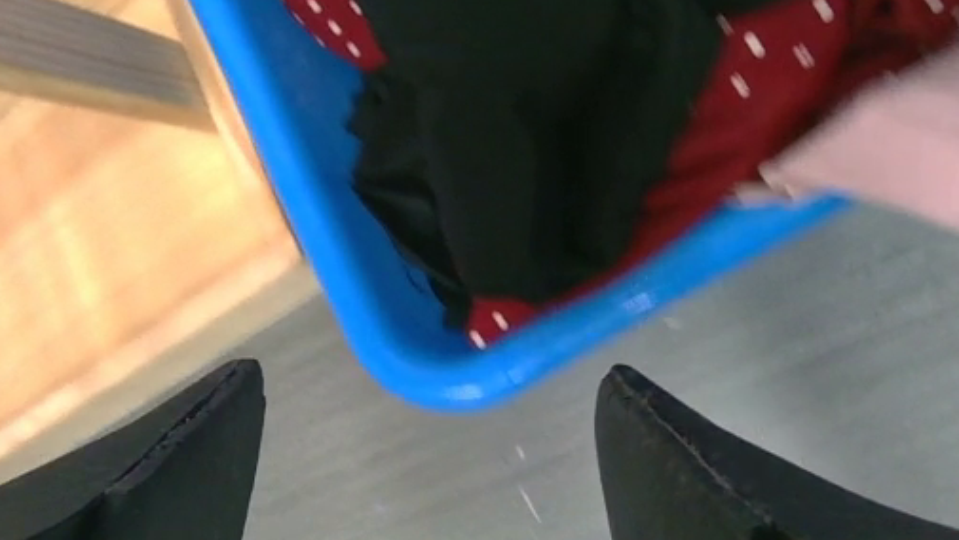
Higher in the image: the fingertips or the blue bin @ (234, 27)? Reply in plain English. In the image, the blue bin @ (234, 27) appears higher than the fingertips.
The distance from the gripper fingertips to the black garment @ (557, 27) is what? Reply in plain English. Right now, the black garment @ (557, 27) is 0.096 meters from the gripper tips.
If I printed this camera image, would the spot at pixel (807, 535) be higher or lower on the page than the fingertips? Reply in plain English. In the camera image, the spot at pixel (807, 535) appears lower than the fingertips.
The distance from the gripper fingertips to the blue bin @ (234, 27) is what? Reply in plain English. Right now, the blue bin @ (234, 27) is 0.216 meters from the gripper tips.
